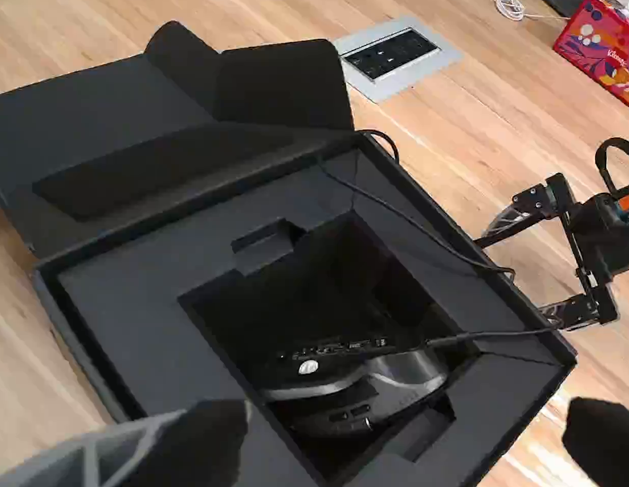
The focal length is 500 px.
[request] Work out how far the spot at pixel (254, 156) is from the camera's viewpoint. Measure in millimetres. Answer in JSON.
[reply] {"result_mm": 341}
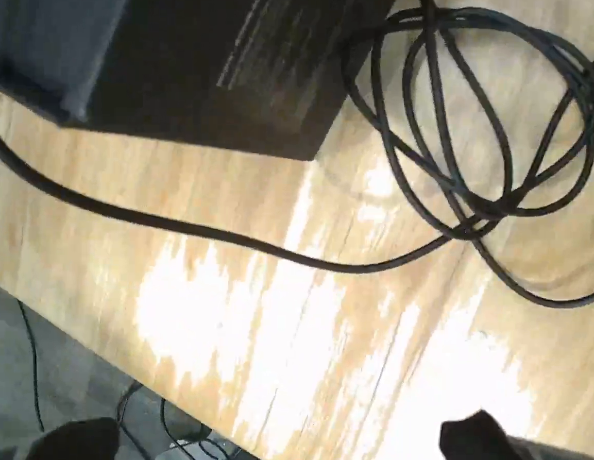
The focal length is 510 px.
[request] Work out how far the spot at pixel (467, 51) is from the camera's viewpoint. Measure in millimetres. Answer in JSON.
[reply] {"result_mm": 213}
